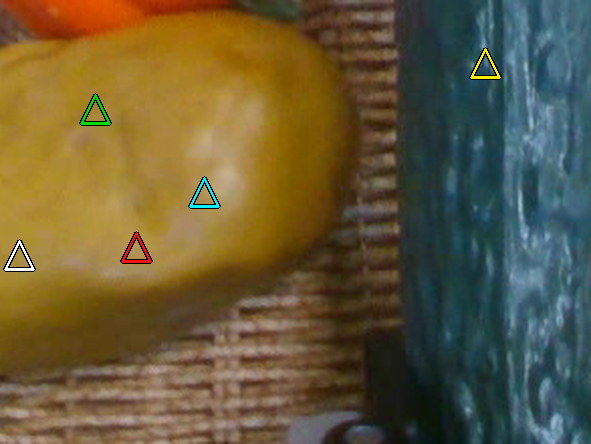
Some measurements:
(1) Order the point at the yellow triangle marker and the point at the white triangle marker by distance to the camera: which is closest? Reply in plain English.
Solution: Between the point at the yellow triangle marker and the point at the white triangle marker, the one more in the foreground is the point at the yellow triangle marker.
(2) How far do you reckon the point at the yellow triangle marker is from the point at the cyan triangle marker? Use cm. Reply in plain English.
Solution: The distance from the point at the yellow triangle marker to the point at the cyan triangle marker is 7.4cm.
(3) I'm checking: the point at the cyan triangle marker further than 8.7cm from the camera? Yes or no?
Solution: yes
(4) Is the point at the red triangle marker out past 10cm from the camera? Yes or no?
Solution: yes
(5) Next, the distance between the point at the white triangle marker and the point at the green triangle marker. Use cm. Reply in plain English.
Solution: Going straight from the point at the white triangle marker to the point at the green triangle marker covers 2.9cm.
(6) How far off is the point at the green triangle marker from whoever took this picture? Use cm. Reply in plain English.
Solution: In camera coordinates, the point at the green triangle marker has a depth of 21.6cm.
